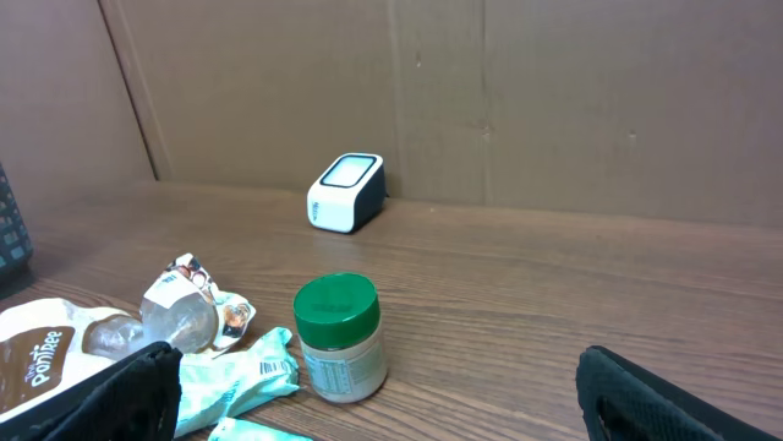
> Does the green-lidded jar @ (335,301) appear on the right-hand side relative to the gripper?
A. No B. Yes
A. No
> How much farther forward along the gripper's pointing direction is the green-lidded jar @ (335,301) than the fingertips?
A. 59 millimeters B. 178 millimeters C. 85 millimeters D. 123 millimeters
B. 178 millimeters
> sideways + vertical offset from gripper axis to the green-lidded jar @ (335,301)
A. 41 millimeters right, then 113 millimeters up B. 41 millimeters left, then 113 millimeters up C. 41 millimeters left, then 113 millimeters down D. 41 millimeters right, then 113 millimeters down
C. 41 millimeters left, then 113 millimeters down
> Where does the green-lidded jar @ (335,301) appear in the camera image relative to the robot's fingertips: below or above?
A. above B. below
A. above
